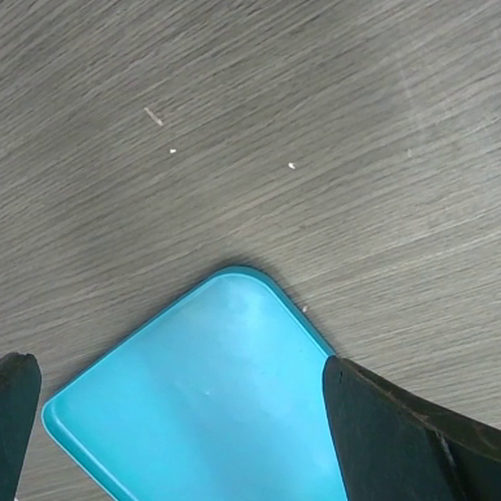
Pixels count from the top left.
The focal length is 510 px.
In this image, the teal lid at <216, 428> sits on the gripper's right.
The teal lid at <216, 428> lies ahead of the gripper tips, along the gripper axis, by 5.6 cm.
